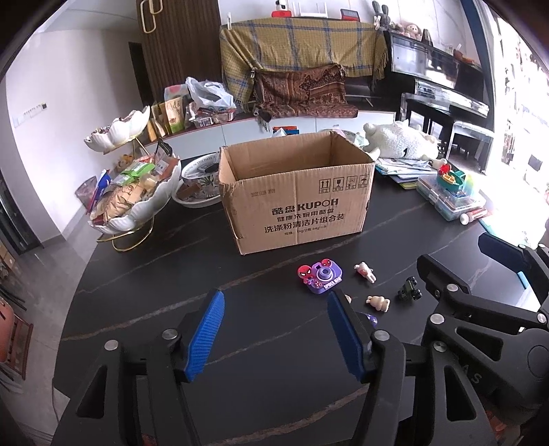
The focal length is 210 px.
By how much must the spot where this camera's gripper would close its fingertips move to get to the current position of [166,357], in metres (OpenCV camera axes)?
(-0.040, 0.009, -0.069)

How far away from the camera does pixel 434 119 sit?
124.4 centimetres

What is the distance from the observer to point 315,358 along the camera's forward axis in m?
0.243

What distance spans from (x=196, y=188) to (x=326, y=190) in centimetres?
32.2

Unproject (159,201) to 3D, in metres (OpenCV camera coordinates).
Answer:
(-0.240, -0.077, 0.392)

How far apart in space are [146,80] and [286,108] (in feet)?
9.854

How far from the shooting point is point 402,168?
1.630ft

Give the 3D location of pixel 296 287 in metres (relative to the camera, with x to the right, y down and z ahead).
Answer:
(0.034, 0.076, 0.323)

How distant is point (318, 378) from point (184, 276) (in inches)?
11.15

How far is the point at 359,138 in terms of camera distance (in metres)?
0.493

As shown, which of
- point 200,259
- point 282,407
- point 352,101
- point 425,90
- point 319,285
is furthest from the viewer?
point 352,101

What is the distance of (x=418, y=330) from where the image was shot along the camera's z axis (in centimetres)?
23.7

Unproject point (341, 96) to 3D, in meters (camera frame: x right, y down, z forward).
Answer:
(0.527, -1.121, 1.339)

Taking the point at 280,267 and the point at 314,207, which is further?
the point at 280,267

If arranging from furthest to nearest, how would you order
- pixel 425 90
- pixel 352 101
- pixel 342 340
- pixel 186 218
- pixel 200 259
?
pixel 352 101 > pixel 425 90 > pixel 186 218 > pixel 200 259 > pixel 342 340

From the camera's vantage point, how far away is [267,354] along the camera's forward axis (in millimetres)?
253

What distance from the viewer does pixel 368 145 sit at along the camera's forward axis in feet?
1.740

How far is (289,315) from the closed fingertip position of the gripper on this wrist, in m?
0.180

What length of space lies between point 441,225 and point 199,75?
1838 mm

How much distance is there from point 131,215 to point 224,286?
0.779 feet

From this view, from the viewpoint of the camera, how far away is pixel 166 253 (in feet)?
1.334

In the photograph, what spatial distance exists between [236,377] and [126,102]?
3771mm

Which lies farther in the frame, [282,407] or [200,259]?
[200,259]

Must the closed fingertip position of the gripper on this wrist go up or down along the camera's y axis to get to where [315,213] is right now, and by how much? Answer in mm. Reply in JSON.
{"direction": "up", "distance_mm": 74}

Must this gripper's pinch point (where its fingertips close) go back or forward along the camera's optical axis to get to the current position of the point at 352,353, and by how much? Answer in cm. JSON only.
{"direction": "back", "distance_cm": 6.0}

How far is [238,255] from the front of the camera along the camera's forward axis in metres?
0.383
